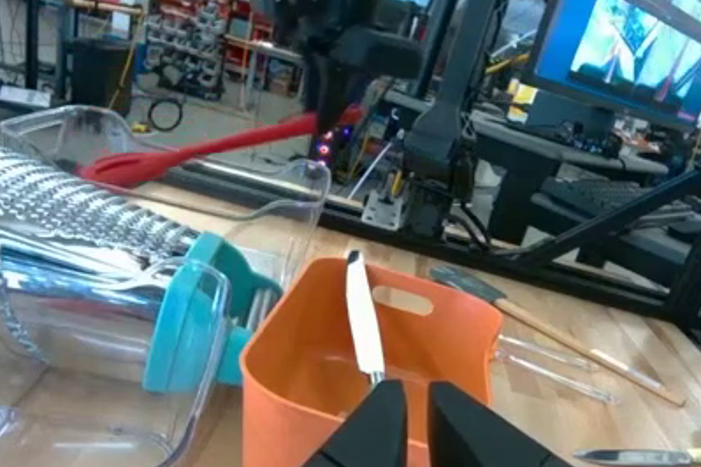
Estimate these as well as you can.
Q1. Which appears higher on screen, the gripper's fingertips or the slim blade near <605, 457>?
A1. the gripper's fingertips

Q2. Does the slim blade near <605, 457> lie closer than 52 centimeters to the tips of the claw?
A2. yes

